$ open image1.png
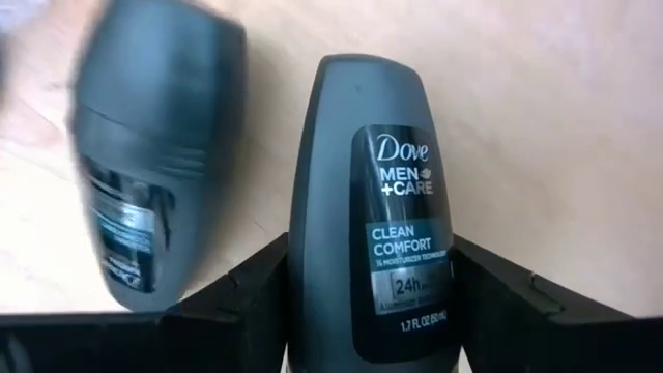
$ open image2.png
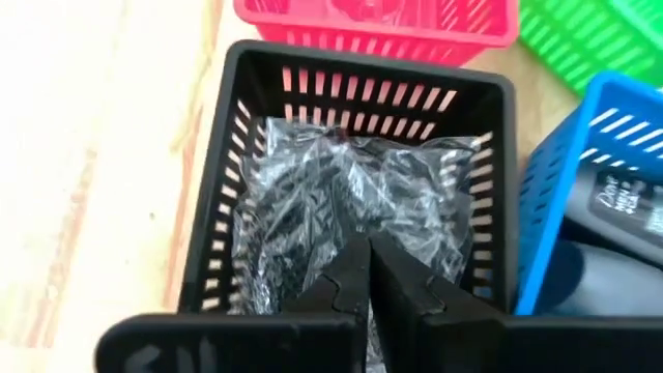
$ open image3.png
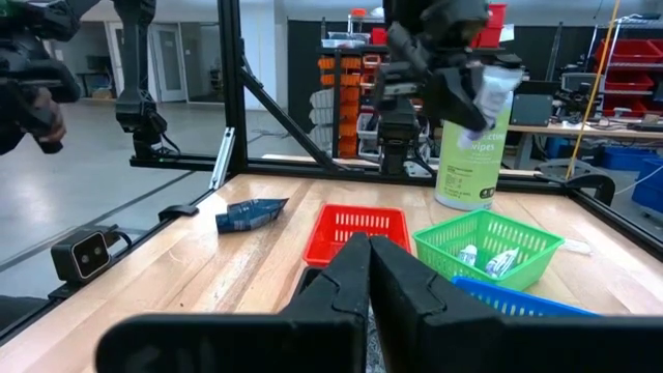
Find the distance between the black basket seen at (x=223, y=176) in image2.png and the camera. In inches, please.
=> 4.9 inches
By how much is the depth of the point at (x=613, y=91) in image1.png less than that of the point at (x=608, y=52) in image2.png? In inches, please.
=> 2.0 inches
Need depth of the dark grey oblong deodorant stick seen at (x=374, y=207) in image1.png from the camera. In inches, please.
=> 3.1 inches
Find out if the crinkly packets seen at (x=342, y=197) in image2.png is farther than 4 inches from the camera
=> yep
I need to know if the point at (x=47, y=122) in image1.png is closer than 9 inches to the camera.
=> yep
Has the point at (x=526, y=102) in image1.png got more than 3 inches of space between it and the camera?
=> yep
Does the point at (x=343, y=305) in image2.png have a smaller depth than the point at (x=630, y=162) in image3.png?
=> yep
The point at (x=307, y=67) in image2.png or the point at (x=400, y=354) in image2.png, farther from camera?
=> the point at (x=307, y=67) in image2.png
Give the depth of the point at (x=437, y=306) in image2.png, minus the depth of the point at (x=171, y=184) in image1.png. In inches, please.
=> -1.7 inches
